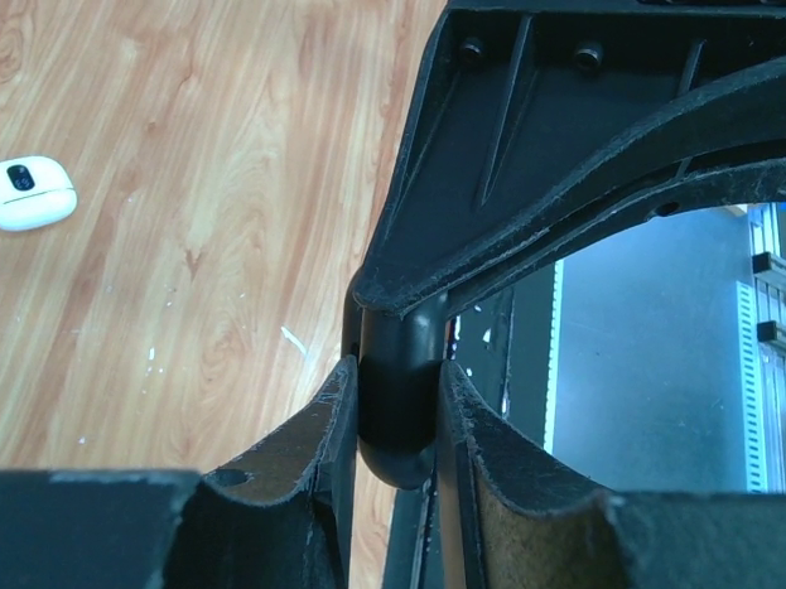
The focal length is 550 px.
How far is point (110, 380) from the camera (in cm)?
37.0
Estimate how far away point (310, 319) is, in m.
0.452
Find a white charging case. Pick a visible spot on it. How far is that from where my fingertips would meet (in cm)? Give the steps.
Where the fingertips would meet: at (399, 372), depth ≈ 14.9 cm
White charging case: at (22, 188), depth ≈ 34.7 cm
Ahead = object depth - fingertip depth = 34.7 - 14.9 = 19.8 cm
Right of the fingertips ≈ -24.5 cm
Down from the fingertips ≈ -9.4 cm
Straight-line distance = √(ahead² + right² + down²) = √(19.8² + (-24.5)² + (-9.4)²) = 32.9 cm
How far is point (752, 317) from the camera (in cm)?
77.9
